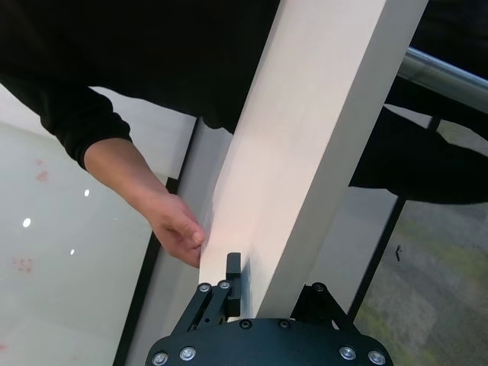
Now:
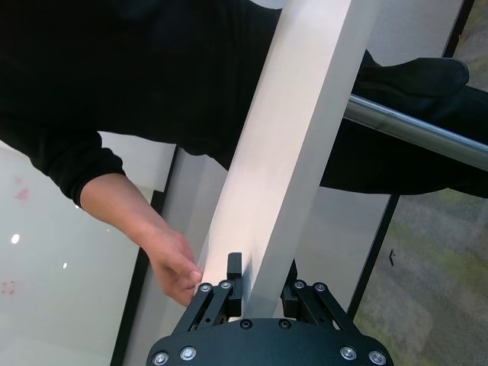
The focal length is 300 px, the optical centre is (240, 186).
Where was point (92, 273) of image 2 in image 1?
[105, 255]
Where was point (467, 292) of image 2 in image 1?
[472, 287]
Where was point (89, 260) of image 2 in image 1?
[102, 243]
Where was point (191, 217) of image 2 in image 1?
[203, 205]
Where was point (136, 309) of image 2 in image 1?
[146, 292]
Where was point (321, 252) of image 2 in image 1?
[328, 246]
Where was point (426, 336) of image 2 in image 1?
[429, 329]
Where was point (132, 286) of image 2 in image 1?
[142, 270]
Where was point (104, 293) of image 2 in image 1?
[116, 276]
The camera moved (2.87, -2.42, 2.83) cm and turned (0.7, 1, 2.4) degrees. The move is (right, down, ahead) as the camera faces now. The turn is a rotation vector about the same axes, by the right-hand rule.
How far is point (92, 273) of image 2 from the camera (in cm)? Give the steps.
Same point in image 1: (105, 255)
Lens distortion: small
Without the rotation = (105, 255) rotated by (-0.7, -1, -2.4) degrees = (101, 265)
Parallax in x = 101 - 92 = 9 px, too small to triangulate
Depth by eye ≈ 129.7 cm
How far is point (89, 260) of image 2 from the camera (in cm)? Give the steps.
Same point in image 1: (102, 243)
Lens distortion: small
Without the rotation = (102, 243) rotated by (-0.7, -1, -2.4) degrees = (98, 253)
Parallax in x = 98 - 89 = 9 px, too small to triangulate
Depth by eye ≈ 128.5 cm
